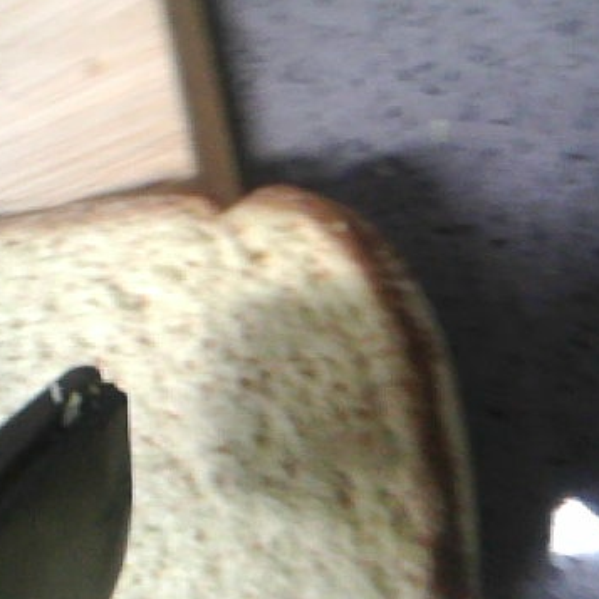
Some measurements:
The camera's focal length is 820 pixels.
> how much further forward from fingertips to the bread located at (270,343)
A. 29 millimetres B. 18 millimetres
A. 29 millimetres
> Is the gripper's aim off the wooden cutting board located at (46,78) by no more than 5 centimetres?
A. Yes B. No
B. No
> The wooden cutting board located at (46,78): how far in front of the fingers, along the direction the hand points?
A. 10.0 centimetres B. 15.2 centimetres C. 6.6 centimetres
A. 10.0 centimetres
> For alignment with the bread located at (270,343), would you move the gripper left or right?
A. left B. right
A. left
